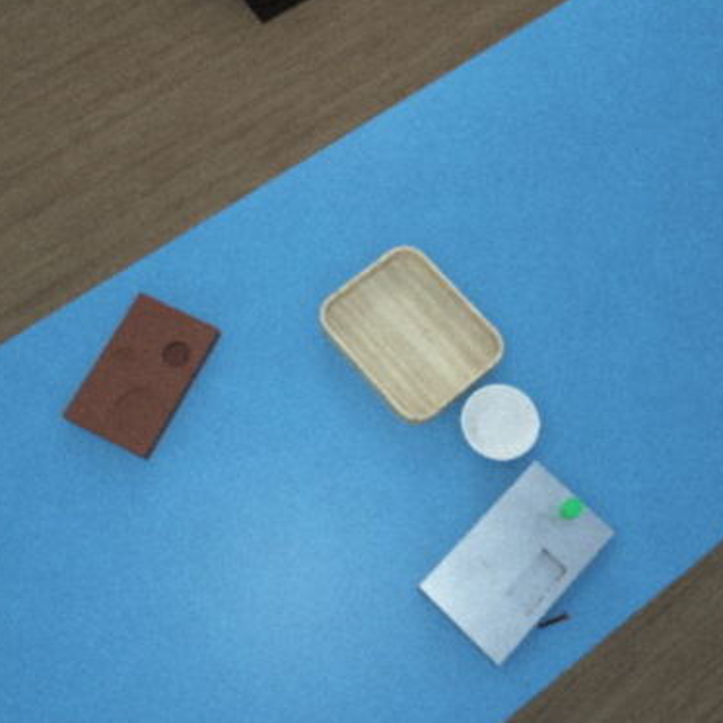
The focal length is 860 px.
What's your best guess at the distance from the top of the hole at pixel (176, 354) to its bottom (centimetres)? approx. 1 centimetre
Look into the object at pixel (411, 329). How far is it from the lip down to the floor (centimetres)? approx. 2 centimetres
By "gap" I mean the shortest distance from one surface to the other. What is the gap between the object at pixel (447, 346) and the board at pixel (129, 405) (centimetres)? approx. 11 centimetres
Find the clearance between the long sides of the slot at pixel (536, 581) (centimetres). approx. 3 centimetres
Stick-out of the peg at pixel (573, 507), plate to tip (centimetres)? approx. 2 centimetres
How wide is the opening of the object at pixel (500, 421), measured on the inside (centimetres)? approx. 8 centimetres
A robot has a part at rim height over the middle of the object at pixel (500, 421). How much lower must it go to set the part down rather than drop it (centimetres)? approx. 2 centimetres
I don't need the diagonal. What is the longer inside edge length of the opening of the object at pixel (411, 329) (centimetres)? approx. 17 centimetres
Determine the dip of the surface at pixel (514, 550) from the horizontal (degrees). approx. 0 deg
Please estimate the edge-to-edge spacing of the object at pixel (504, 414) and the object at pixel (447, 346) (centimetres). approx. 1 centimetre
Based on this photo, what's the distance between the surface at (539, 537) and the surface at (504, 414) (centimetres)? approx. 14 centimetres
